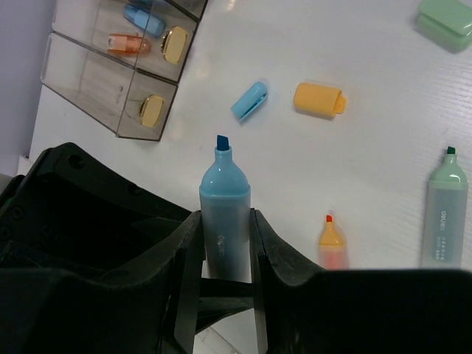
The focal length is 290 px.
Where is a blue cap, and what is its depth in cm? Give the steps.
Pixel: (254, 96)
Endpoints: (236, 115), (264, 86)
Apparent size = √((264 − 236)² + (115 − 86)²) = 40 px
Actual size ≈ 4.0 cm
Depth = focal length × actual size ÷ apparent size = 290 × 4.0 ÷ 40 = 29.0 cm
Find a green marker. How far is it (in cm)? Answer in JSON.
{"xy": [448, 187], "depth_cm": 20.9}
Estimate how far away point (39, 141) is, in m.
0.572
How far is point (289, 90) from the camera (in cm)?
28.8
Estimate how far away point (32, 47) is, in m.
0.551
